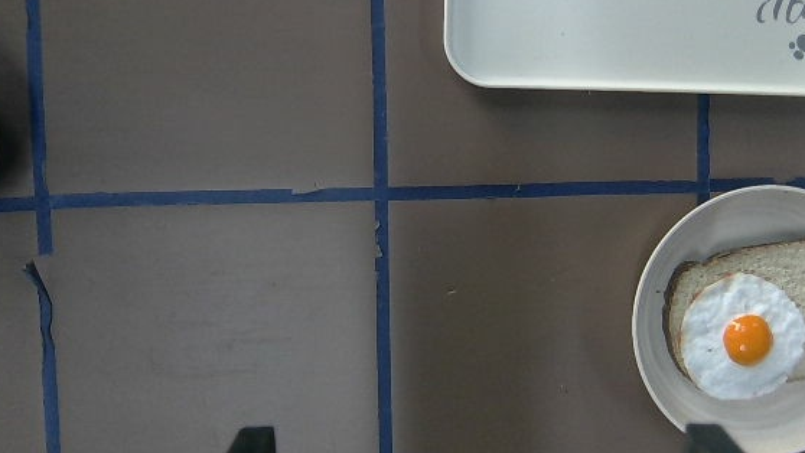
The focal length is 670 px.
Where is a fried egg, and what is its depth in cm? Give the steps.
Position in the image: (743, 329)
Edge pixels: (696, 382), (786, 292)
Size in pixels = sqrt((786 - 696)^2 + (382 - 292)^2) = 127 px
Real size: about 9.1 cm
Depth = focal length * real size / size in pixels = 670 * 9.1 / 127 = 48.0 cm
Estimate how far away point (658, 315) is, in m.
0.49
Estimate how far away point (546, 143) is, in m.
0.49
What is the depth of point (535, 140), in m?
0.49
